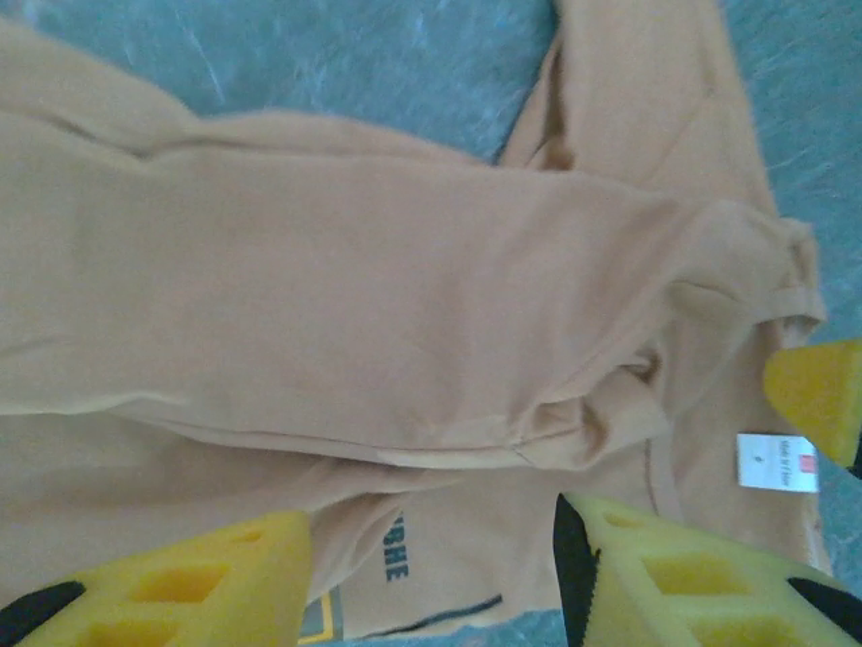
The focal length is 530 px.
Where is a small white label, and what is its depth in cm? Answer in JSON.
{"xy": [773, 461], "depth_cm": 25.1}
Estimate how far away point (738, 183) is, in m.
0.260
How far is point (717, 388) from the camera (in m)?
0.256
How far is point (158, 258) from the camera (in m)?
0.166
